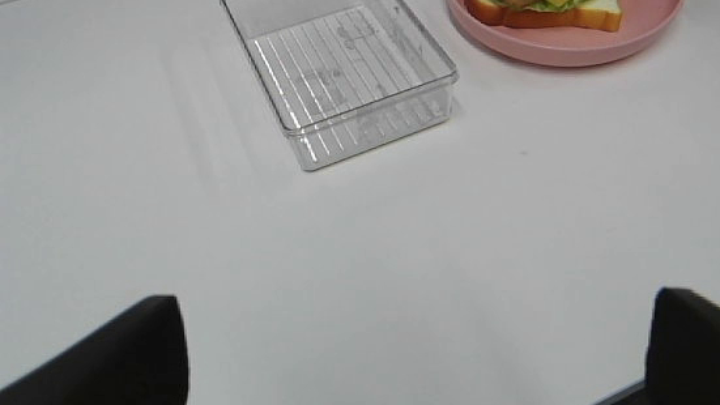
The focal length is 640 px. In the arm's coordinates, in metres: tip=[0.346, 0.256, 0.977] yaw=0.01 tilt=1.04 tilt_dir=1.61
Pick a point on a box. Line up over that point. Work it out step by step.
Box: at (356, 77)
Where the gripper would land: below the picture
Gap right in the picture ≈ -0.056 m
Gap up in the picture ≈ 0.344 m
Picture right, in the arm's axes = (cos(yaw), sin(yaw)) = (cos(0.01), sin(0.01)) = (1.000, 0.010)
Picture up, in the arm's axes = (-sin(yaw), cos(yaw)) = (-0.010, 1.000)
Move = gap right × picture right + gap up × picture up = -0.056 × (1.000, 0.010) + 0.344 × (-0.010, 1.000) = (-0.059, 0.343) m
Target = tip + move = (0.346, 0.256) + (-0.059, 0.343) = (0.287, 0.599) m
Length of the move = √((-0.059)² + 0.343²) = 0.348 m
Lined up before moving (within 0.02 m)? 0.348 ≥ 0.02, so no
